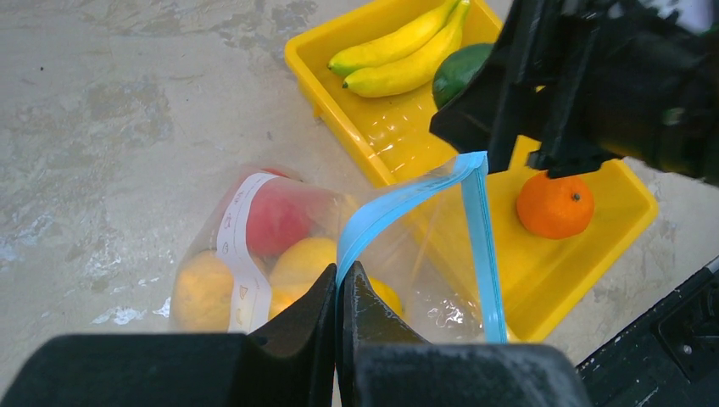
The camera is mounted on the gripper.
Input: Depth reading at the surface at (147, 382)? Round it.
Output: The z-distance from the camera to the surface at (147, 382) is 3 cm.
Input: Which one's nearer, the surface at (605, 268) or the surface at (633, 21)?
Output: Of the surface at (605, 268) and the surface at (633, 21), nearest the camera position is the surface at (633, 21).
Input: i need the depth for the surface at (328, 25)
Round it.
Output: The z-distance from the camera to the surface at (328, 25) is 37 cm.
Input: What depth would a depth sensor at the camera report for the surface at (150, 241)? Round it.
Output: The scene depth at the surface at (150, 241) is 34 cm.
